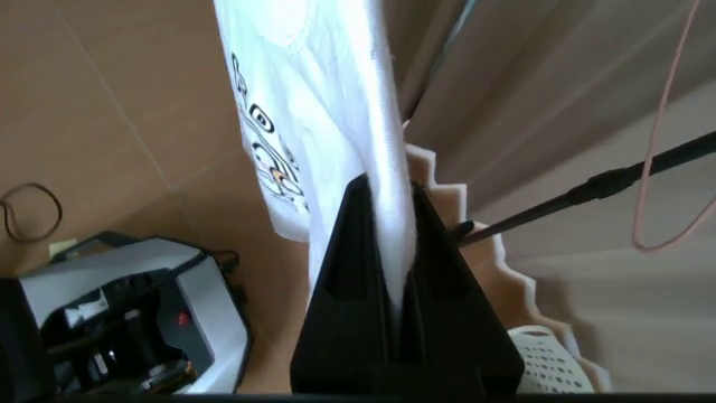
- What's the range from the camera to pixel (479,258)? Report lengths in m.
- About 1.237 metres from the camera.
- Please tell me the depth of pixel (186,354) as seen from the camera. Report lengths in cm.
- Roughly 80.3 centimetres.
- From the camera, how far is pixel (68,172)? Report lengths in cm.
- That's 110.4 centimetres.
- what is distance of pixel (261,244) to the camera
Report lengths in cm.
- Estimated at 112.6 centimetres.
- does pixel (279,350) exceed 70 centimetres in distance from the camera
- yes
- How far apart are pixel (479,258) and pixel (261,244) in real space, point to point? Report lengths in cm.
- Roughly 73.4 centimetres.
